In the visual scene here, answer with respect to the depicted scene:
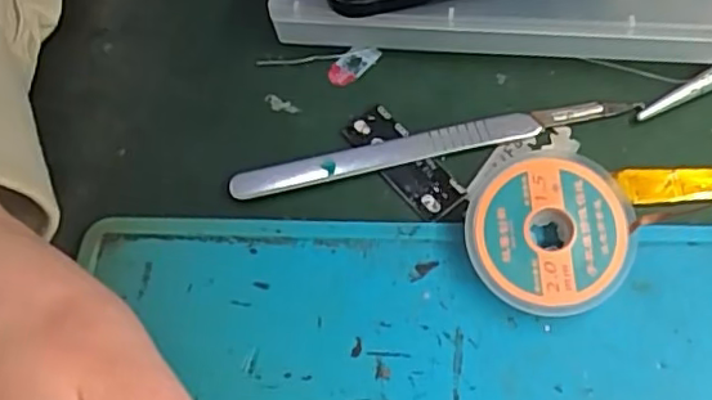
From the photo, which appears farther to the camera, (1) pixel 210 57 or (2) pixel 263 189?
(1) pixel 210 57

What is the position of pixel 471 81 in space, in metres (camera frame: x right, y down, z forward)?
(0.040, -0.041, 0.240)

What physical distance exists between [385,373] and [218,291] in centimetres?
5.3

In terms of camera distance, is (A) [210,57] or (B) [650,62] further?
(A) [210,57]

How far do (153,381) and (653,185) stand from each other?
0.149 meters

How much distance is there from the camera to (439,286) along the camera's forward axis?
20.5 cm

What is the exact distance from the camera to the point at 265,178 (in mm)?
226

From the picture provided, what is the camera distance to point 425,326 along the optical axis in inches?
7.88

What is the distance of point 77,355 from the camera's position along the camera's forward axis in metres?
0.161

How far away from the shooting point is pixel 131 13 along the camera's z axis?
26.9 centimetres

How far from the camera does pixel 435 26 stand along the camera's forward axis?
0.228 metres

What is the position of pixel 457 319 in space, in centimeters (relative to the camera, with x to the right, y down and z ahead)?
(2.9, 3.3, 20.0)

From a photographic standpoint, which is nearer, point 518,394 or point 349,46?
point 518,394

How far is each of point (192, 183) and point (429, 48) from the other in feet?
0.290

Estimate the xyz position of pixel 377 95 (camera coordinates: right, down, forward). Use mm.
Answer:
(8, -35, 239)

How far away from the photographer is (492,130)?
0.737 ft

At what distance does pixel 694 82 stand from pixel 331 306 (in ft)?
0.445

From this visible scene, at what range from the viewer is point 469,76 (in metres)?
0.241

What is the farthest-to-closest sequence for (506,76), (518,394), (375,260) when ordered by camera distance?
(506,76) > (375,260) > (518,394)

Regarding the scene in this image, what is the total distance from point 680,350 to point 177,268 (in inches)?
5.60

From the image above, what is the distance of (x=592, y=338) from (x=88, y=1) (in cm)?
21.3

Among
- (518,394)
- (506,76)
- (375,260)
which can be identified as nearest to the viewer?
(518,394)

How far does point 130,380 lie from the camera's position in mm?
161
